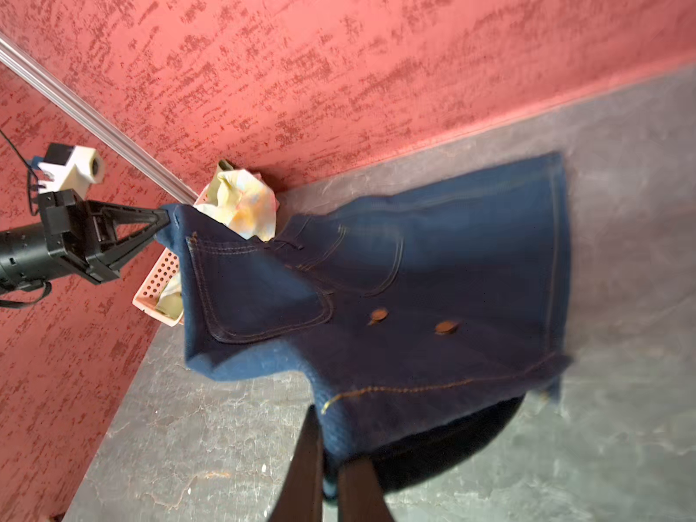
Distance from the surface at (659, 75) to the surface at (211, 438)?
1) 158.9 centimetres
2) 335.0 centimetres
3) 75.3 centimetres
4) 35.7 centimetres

3

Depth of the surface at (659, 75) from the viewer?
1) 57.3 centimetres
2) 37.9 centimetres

2

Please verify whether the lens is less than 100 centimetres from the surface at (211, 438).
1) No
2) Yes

2

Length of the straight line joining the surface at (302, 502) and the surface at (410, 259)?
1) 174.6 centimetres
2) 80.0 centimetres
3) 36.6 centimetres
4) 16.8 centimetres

3

